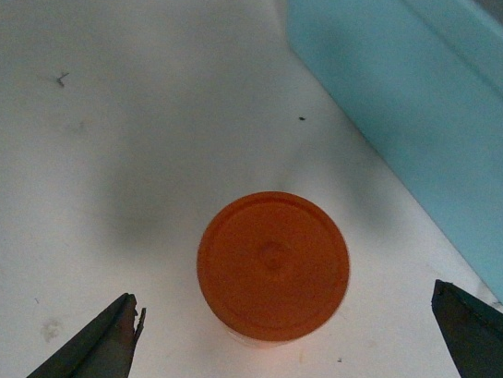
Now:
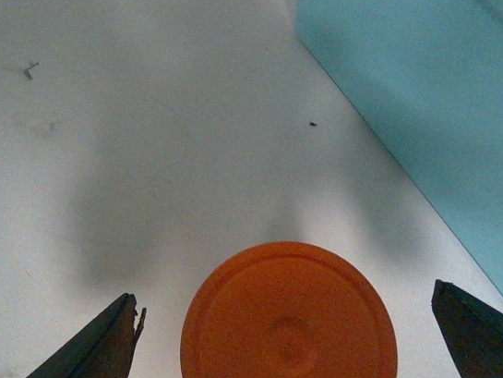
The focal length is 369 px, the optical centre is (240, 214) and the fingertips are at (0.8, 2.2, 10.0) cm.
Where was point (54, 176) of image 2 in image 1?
[84, 165]
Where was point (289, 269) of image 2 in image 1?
[275, 210]
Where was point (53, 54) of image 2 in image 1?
[81, 65]
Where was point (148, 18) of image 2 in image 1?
[158, 33]
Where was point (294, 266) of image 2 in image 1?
[279, 208]
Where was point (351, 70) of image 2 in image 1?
[342, 64]
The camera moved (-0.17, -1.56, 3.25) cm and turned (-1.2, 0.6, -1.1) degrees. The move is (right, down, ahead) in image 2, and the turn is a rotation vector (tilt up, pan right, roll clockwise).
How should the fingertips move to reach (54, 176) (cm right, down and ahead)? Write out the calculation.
In image 1: (84, 165)
Lens distortion: small
Without the rotation = (84, 165) rotated by (1.2, -0.6, 1.1) degrees = (80, 154)
Parallax in x = 80 - 54 = 26 px
Pixels from centre = 80 - 240 = -160 px
Depth = (focal length * move right - pixels from centre * move ahead) / parallax = (369 * (-0.17) - (-160) * 3.25) / 26 = (-62.73 - (-520)) / 26 = 457.27 / 26 = 17.6 cm
Right of the camera = (x - centre x) * depth / focal length = (54 - 240) * 17.6 / 369 = -8.9 cm
Down from the camera = (y - centre y) * depth / focal length = (176 - 214) * 17.6 / 369 = -1.8 cm
From the fingertips = (right, down, depth) - fingertips = (-8.9, -1.8, 17.6) - (0.8, 2.2, 10.0) = (-9.7, -4.0, 7.6) cm
Between the fingers? no
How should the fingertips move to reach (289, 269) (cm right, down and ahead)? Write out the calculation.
In image 1: (275, 210)
Lens distortion: small
Without the rotation = (275, 210) rotated by (1.2, -0.6, 1.1) degrees = (271, 203)
Parallax in y = 203 - 269 = -66 px
Pixels from centre = 203 - 214 = -11 px
Depth = (focal length * move down - pixels from centre * move ahead) / parallax = (369 * (-1.56) - (-11) * 3.25) / (-66) = (-575.64 - (-35.75)) / (-66) = -539.89 / (-66) = 8.2 cm
Right of the camera = (x - centre x) * depth / focal length = (289 - 240) * 8.2 / 369 = 1.1 cm
Down from the camera = (y - centre y) * depth / focal length = (269 - 214) * 8.2 / 369 = 1.2 cm
From the fingertips = (right, down, depth) - fingertips = (1.1, 1.2, 8.2) - (0.8, 2.2, 10.0) = (0.3, -1.0, -1.8) cm
Between the fingers? no
